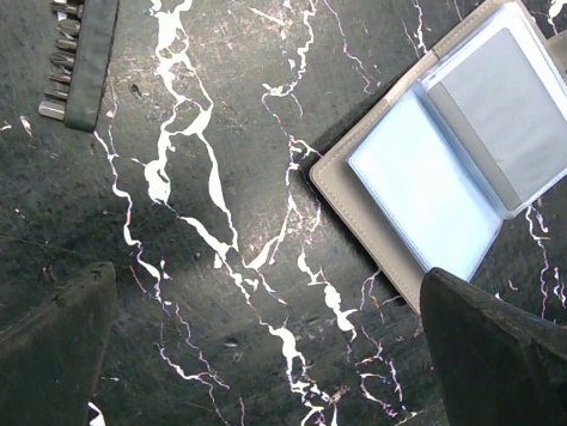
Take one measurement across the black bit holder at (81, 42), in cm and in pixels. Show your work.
Real span: about 2.6 cm
Edges: (57, 35), (112, 44)
Span in pixels = sqrt((112 - 57)^2 + (44 - 35)^2) = 56 px
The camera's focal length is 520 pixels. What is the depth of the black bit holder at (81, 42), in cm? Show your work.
Depth = focal length * real span / span in pixels = 520 * 2.6 / 56 = 24.1 cm
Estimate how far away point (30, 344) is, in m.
0.099
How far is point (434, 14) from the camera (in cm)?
27.7
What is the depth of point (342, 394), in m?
0.289
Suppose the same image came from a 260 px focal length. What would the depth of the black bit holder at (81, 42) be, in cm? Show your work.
Depth = focal length * real span / span in pixels = 260 * 2.6 / 56 = 12.1 cm
